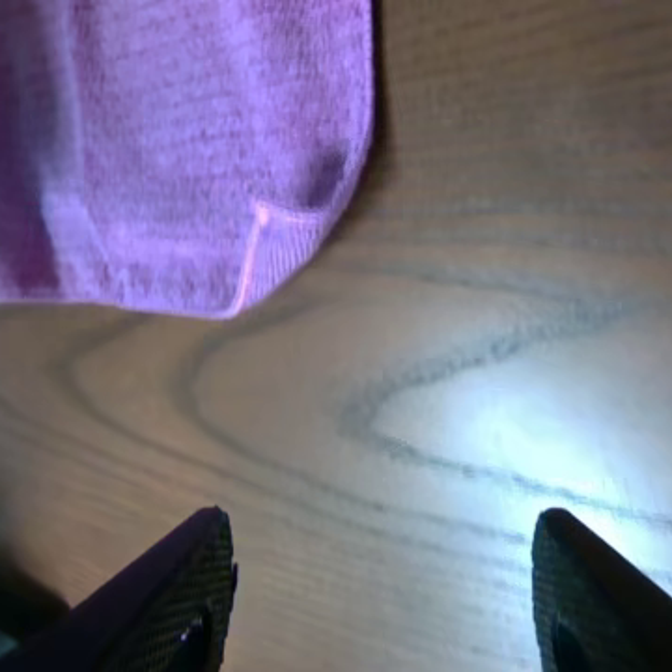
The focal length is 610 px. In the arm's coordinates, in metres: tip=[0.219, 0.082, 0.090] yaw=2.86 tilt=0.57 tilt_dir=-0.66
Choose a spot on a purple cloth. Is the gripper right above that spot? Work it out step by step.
Purple cloth: at (161, 118)
Where the gripper would land: (555, 382)
Gap right in the image ≈ -0.161 m
Gap up in the image ≈ 0.084 m
Image right, in the arm's axes = (cos(yaw), sin(yaw)) = (cos(2.86), sin(2.86)) = (-0.961, 0.278)
Image up, in the arm's axes = (-sin(yaw), cos(yaw)) = (-0.278, -0.961)
Move = gap right × image right + gap up × image up = -0.161 × (-0.961, 0.278) + 0.084 × (-0.278, -0.961) = (0.131, -0.125) m
Target = tip + move = (0.219, 0.082) + (0.131, -0.125) = (0.350, -0.043) m
Length of the move = √(0.131² + (-0.125)²) = 0.181 m
Lined up (within 0.02 m)? 0.181 ≥ 0.02, so no
